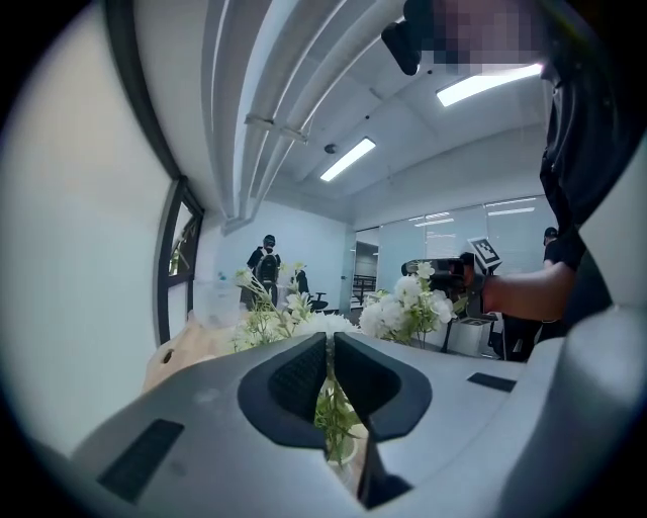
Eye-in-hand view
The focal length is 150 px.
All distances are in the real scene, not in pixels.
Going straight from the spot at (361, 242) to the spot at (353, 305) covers 5.5 feet.
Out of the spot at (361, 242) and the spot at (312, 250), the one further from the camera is the spot at (361, 242).
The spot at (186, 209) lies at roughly 4.3 feet from the camera.
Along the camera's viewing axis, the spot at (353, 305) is 13.0 feet out.
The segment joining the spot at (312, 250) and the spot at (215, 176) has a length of 7.9 feet.
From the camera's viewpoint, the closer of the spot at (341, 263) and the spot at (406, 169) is the spot at (406, 169).
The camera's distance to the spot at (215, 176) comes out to 3.3 feet.
